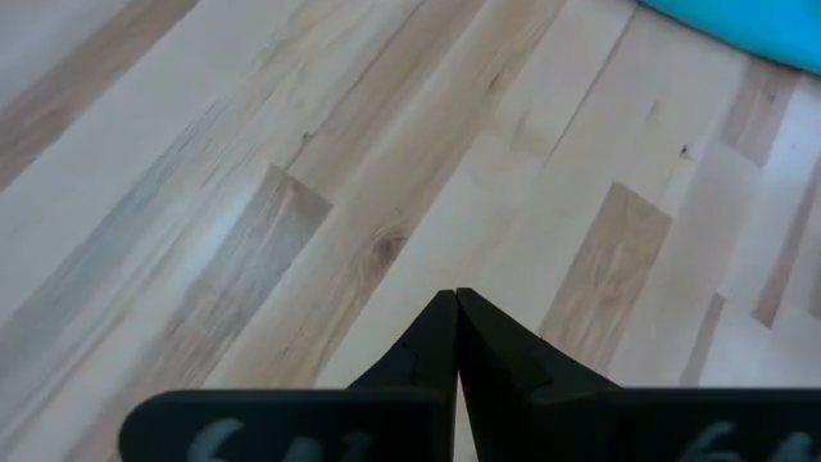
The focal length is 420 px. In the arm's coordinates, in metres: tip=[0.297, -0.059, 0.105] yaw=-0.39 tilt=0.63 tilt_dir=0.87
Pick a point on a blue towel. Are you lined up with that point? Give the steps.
Blue towel: pixel (771, 27)
Where the gripper would land if lowered vertically: (387, 323)
Offset right in the image ≈ 0.268 m
Offset up in the image ≈ 0.208 m
Image right, in the arm's axes = (cos(yaw), sin(yaw)) = (cos(-0.39), sin(-0.39)) = (0.925, -0.380)
Image up, in the arm's axes = (-sin(yaw), cos(yaw)) = (0.380, 0.925)
Move = offset right × image right + offset up × image up = 0.268 × (0.925, -0.380) + 0.208 × (0.380, 0.925) = (0.327, 0.091) m
Goal = tip + move = (0.297, -0.059) + (0.327, 0.091) = (0.624, 0.032) m
Length of the move = √(0.327² + 0.091²) = 0.339 m
Lined up (within 0.02 m)? 0.339 ≥ 0.02, so no
